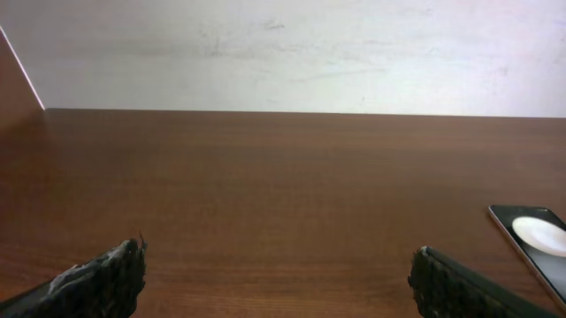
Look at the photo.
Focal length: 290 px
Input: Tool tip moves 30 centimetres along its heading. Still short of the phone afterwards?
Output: nope
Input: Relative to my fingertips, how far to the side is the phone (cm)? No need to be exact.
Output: I'd say 28 centimetres right.
